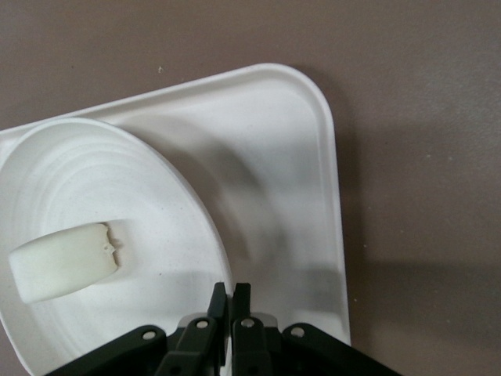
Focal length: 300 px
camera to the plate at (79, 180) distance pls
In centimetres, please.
18.6
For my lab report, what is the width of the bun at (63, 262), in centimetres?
3.6
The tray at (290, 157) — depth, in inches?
6.1
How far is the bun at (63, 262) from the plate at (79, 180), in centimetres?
5.0
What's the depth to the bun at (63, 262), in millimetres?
172
